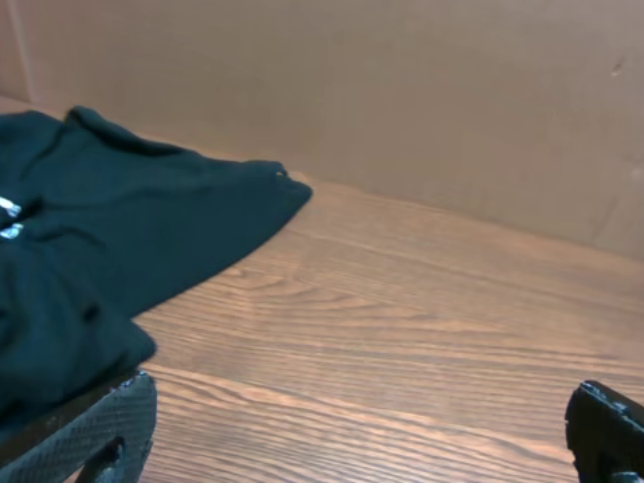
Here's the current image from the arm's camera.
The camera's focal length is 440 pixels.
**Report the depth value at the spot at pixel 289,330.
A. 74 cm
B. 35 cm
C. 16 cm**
B

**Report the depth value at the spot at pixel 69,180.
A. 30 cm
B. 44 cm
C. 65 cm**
B

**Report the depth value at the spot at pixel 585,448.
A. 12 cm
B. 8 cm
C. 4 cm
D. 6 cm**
B

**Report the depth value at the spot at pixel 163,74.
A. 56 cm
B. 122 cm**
A

